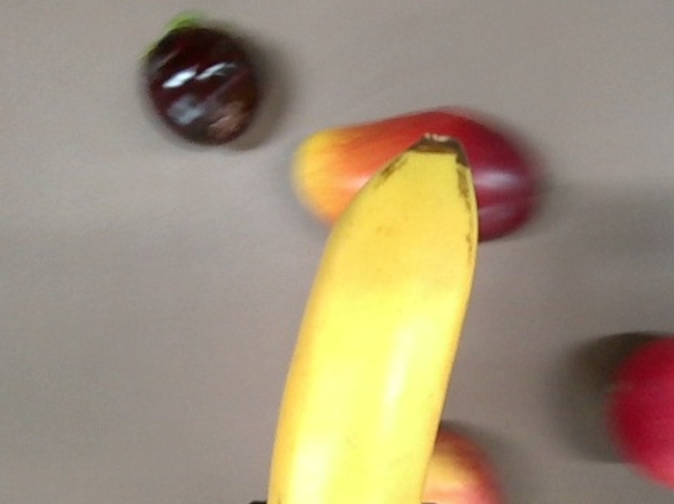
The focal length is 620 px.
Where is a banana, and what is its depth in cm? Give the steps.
Pixel: (388, 300)
Endpoints: (282, 405), (435, 432)
Apparent span = √((435 - 282)² + (432 - 405)²) = 155 px
Physical span ≈ 3.5 cm
Depth = focal length × physical span / apparent span = 620 × 3.5 / 155 = 14.0 cm
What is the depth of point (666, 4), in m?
0.311
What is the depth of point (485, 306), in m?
0.352
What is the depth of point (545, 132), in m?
0.330
